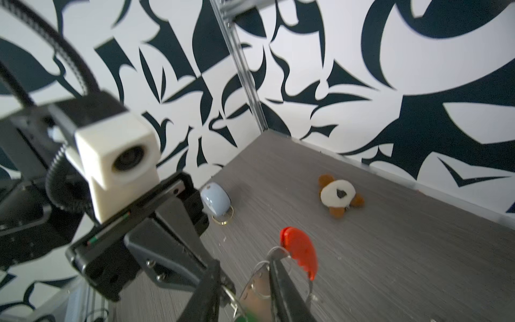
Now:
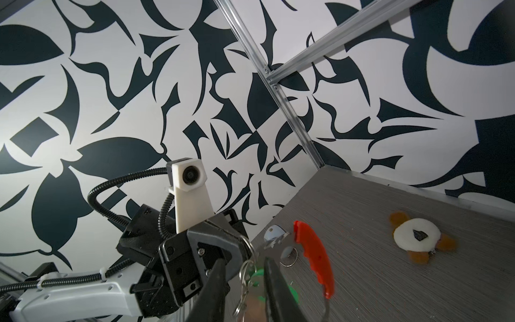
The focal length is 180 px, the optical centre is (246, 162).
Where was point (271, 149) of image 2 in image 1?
[216, 102]
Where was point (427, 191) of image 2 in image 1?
[348, 159]
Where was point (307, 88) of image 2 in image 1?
[265, 35]
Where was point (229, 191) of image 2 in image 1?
[162, 143]
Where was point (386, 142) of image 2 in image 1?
[327, 110]
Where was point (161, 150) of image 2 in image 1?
[55, 70]
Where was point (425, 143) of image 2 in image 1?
[359, 114]
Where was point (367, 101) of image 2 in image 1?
[322, 61]
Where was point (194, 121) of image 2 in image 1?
[113, 39]
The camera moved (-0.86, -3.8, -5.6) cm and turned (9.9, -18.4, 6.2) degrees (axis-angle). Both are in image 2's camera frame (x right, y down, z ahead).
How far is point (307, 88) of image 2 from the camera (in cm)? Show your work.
Same point in image 1: (265, 35)
Lens distortion: small, but non-square pixels can throw off triangulation
Depth ≈ 58.4 cm
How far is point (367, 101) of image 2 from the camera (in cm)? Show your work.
Same point in image 1: (322, 61)
Lens distortion: small, but non-square pixels can throw off triangulation
Depth ≈ 44.1 cm
